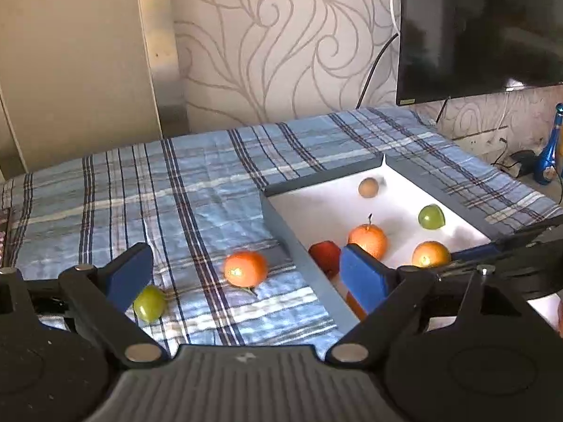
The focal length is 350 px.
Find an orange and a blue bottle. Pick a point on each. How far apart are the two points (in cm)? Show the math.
Orange: at (247, 269), depth: about 29.3 cm
Blue bottle: at (546, 170), depth: about 93.9 cm
Difference in the image plane: about 110.8 cm
Depth difference = 93.9 - 29.3 = 64.6 cm
Straight-line distance = sqrt(difference in the image plane^2 + depth difference^2) = sqrt(110.8^2 + 64.6^2) = 128.3 cm
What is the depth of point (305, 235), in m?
0.359
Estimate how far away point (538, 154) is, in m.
1.050
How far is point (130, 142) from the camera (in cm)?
62.6
